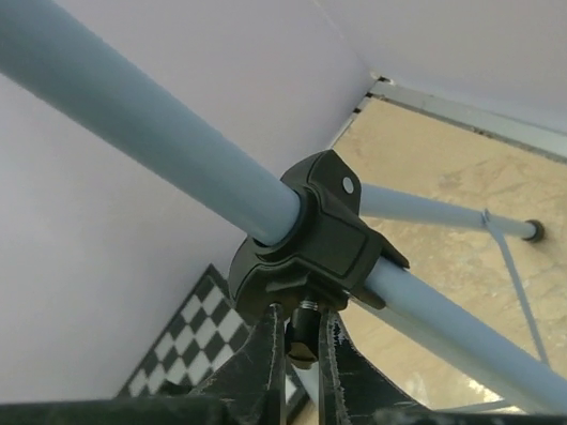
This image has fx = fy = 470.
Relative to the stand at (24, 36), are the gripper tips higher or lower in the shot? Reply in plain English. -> In the shot, the gripper tips appear lower than the stand at (24, 36).
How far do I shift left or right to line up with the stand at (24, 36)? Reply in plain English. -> The sideways correction needed to align the end effector with the stand is 5.0 cm left.
